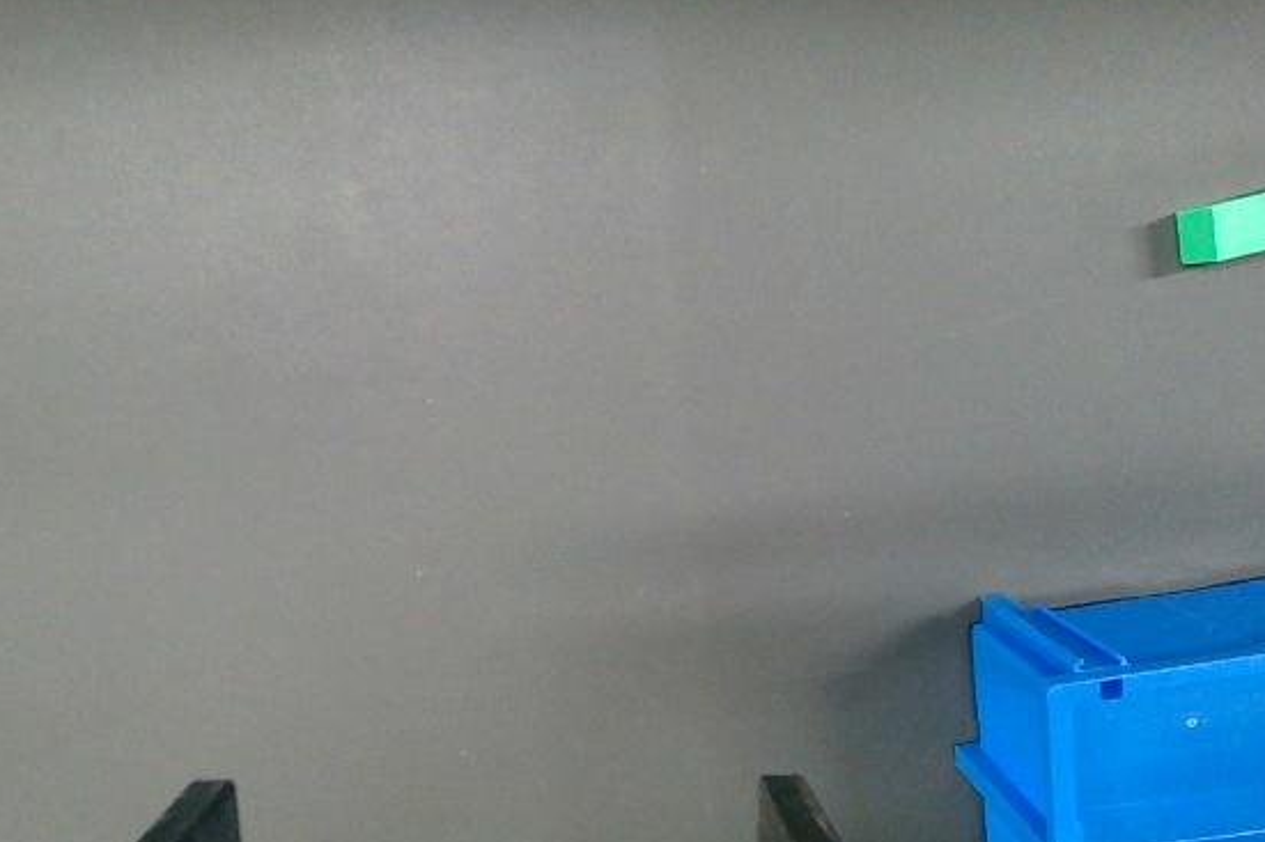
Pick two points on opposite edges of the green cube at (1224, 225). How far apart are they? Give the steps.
Physical size ≈ 3.6 cm
Opposite edges: (1219, 203), (1232, 259)
Apparent size = √((1232 - 1219)² + (259 - 203)²) = 57 px
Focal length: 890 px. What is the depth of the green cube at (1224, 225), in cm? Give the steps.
Depth = focal length × physical size / apparent size = 890 × 3.6 / 57 = 56.2 cm
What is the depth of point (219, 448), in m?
0.626
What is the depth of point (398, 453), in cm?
62.5
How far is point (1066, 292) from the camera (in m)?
0.594
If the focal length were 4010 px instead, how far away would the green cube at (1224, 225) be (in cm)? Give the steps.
Depth = focal length × physical size / apparent size = 4010 × 3.6 / 57 = 253.3 cm
